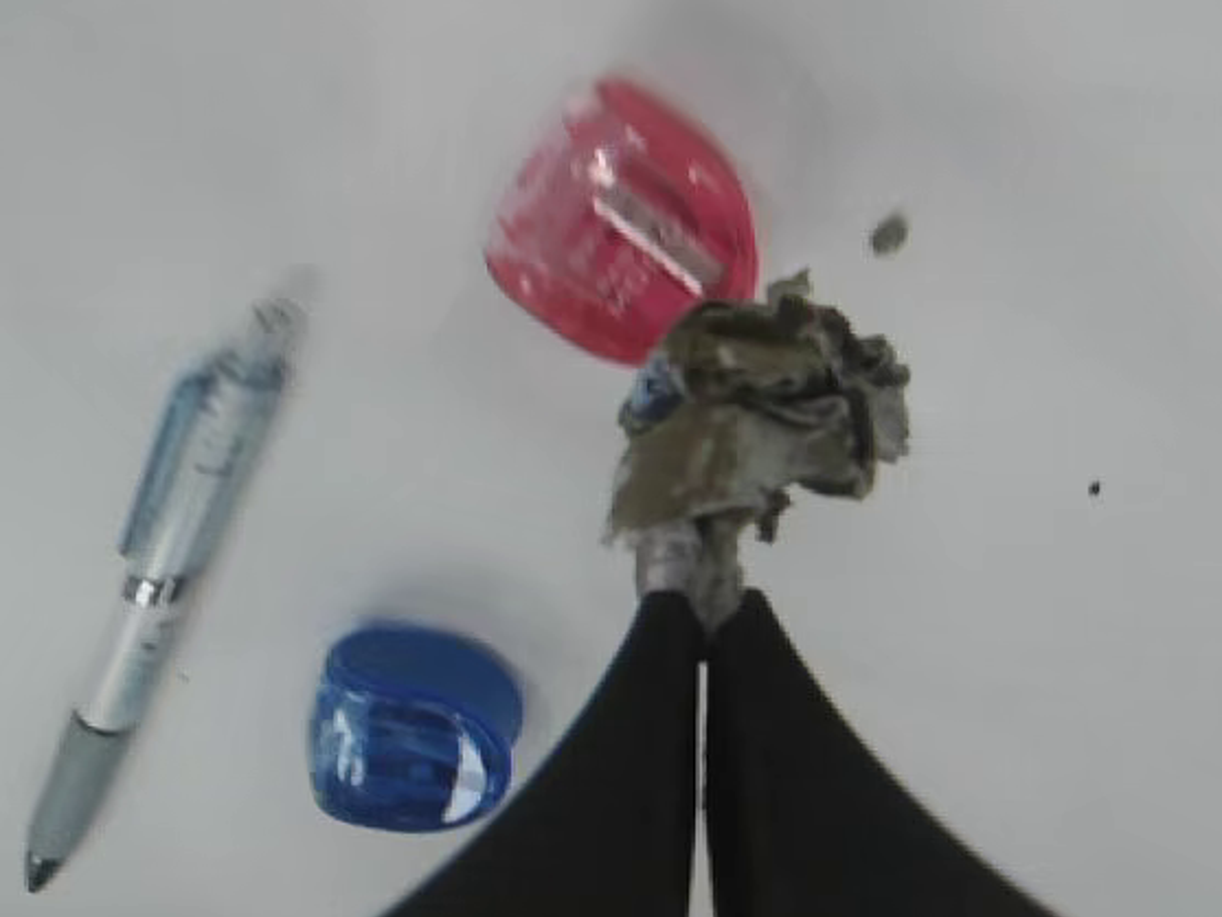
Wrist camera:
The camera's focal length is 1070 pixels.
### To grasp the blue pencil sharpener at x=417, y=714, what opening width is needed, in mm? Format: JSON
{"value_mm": 37}

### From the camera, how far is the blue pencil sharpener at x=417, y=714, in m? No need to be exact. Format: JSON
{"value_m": 0.20}

